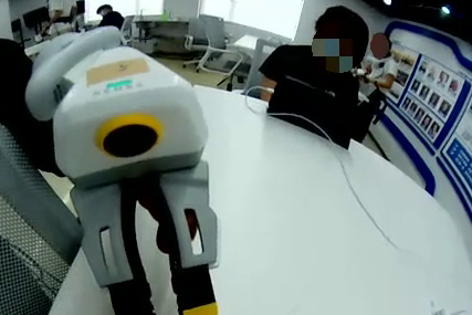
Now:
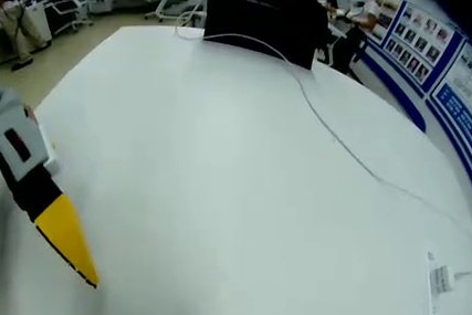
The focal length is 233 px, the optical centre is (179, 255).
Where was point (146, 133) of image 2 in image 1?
[244, 199]
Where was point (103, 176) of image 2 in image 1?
[218, 228]
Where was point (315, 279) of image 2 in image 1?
[354, 314]
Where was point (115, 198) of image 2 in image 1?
[230, 248]
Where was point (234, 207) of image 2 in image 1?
[307, 263]
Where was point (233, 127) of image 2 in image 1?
[301, 202]
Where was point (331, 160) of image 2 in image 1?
[362, 231]
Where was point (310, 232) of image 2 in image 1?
[350, 283]
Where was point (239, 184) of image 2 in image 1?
[309, 247]
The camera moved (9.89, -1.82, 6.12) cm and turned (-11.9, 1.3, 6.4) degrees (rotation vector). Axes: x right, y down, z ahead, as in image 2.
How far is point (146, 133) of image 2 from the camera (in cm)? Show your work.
Match in image 1: (244, 199)
Lens distortion: too large to triangulate
Estimated depth ≈ 20.9 cm
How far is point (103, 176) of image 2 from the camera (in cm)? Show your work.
Match in image 1: (218, 228)
Lens distortion: too large to triangulate
Estimated depth ≈ 19.1 cm
